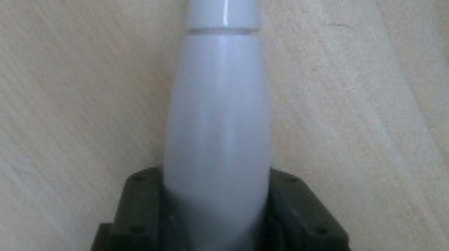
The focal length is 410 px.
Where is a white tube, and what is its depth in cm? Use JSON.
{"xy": [217, 145], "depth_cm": 8.1}
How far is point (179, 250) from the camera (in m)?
0.089
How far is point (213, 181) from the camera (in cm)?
8.3
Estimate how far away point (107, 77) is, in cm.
10.5
